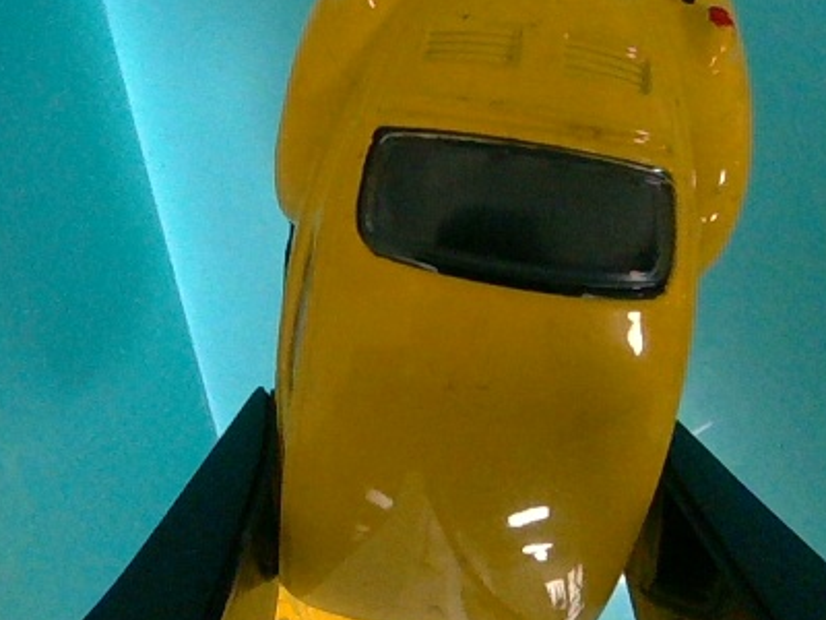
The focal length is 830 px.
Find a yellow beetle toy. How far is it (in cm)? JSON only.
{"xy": [502, 275], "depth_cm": 6.8}
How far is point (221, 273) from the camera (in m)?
0.228
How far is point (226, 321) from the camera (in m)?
0.230
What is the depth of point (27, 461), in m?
0.166
